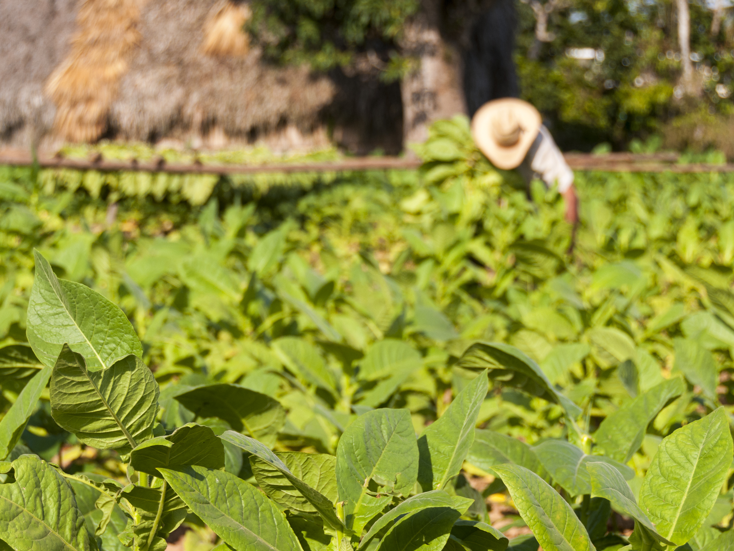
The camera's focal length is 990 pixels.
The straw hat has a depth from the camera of 403 cm.
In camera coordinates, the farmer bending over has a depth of 412 cm.
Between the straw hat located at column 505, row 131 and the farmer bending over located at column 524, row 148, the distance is 14 cm.
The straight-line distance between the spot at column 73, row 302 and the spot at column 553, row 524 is 89 cm.
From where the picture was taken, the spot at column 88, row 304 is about 169 cm away.
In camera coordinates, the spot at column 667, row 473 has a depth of 170 cm.
